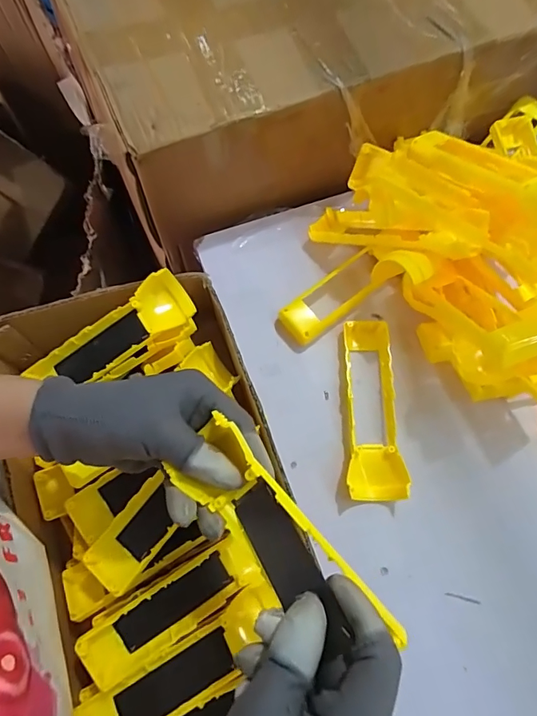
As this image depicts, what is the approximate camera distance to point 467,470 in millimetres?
403

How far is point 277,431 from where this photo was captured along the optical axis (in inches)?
16.29

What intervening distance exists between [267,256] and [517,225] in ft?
0.760

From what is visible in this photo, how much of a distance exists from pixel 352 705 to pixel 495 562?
244mm

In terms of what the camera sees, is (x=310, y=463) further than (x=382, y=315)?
No

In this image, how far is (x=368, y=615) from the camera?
21.4cm

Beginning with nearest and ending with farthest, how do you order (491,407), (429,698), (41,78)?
(429,698) → (491,407) → (41,78)

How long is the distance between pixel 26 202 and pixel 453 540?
39.21 inches

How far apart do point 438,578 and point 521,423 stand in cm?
16.1

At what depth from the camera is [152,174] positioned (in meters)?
0.401

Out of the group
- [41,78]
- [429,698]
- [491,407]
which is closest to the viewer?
[429,698]

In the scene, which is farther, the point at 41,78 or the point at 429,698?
the point at 41,78

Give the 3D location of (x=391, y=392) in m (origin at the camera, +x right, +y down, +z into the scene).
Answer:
(0.113, 0.032, 0.412)

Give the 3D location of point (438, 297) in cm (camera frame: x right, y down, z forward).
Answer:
(15.5, -5.5, 40.9)

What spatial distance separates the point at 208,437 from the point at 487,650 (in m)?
0.293

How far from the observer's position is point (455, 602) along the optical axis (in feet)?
1.220

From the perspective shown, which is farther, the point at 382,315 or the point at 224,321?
the point at 382,315

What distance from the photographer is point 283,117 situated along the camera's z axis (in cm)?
39.4

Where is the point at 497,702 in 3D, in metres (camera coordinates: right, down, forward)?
(0.180, 0.270, 0.353)

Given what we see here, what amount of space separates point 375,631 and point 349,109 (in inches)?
16.17

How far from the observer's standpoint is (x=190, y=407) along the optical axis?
0.277m

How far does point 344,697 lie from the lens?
0.646 ft

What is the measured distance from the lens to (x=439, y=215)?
1.303 ft
